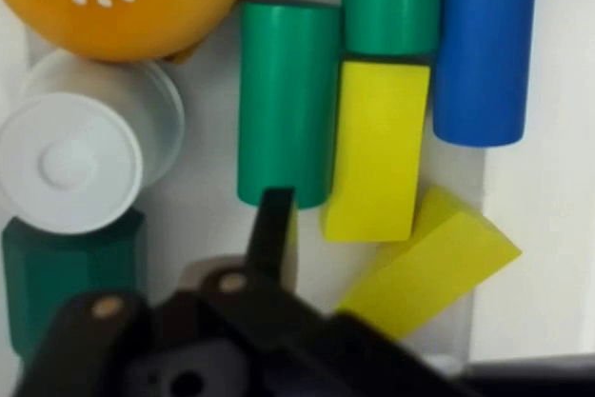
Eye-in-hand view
The yellow block at pixel (x=381, y=109) stays where it is. Does the blue cylinder need to be moved left or right to reach it?
A: right
B: left
Answer: B: left
The yellow block at pixel (x=381, y=109) narrower than 4 centimeters?
A: No
B: Yes
Answer: B: Yes
